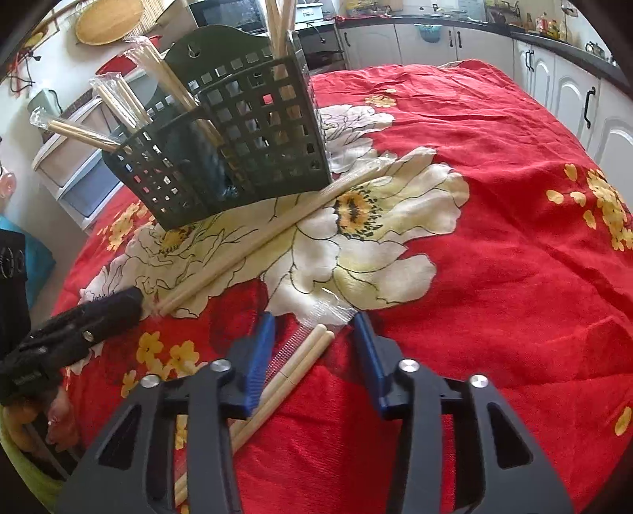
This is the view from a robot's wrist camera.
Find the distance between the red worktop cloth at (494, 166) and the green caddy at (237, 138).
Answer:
approximately 0.188 m
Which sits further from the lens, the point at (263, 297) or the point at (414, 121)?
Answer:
the point at (414, 121)
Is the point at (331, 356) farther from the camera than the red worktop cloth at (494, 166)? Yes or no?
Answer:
no
